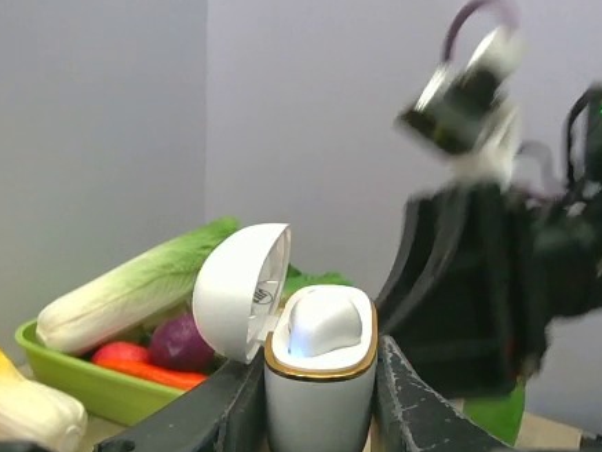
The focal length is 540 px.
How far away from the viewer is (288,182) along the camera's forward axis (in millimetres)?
913

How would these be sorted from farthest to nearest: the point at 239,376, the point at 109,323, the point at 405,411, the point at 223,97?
the point at 223,97, the point at 109,323, the point at 239,376, the point at 405,411

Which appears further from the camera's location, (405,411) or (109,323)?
(109,323)

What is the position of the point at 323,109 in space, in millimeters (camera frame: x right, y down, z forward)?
(36, -182, 860)

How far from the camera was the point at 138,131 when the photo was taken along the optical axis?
870 millimetres

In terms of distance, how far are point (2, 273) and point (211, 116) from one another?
431mm

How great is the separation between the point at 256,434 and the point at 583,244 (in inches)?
8.56

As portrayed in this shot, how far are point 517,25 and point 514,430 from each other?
507 mm

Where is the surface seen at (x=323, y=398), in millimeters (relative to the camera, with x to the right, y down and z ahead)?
(4, 32, 98)

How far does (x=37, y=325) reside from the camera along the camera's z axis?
0.643m

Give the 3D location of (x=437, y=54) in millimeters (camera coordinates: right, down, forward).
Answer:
(191, -239, 750)

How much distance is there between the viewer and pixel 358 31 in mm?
809

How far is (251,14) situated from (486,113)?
727 millimetres

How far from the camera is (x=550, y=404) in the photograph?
2.372 feet

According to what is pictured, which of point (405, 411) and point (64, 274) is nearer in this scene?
point (405, 411)

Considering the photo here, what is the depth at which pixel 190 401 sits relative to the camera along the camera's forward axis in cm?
9.7

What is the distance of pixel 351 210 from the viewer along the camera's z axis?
0.853m

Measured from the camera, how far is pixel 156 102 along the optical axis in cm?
89.3

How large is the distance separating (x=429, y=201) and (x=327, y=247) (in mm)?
601

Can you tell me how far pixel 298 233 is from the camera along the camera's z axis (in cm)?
91.4

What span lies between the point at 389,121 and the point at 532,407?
472 millimetres

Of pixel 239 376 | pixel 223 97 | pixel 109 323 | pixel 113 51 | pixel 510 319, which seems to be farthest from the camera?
pixel 223 97

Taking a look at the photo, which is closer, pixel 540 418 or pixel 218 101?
pixel 540 418
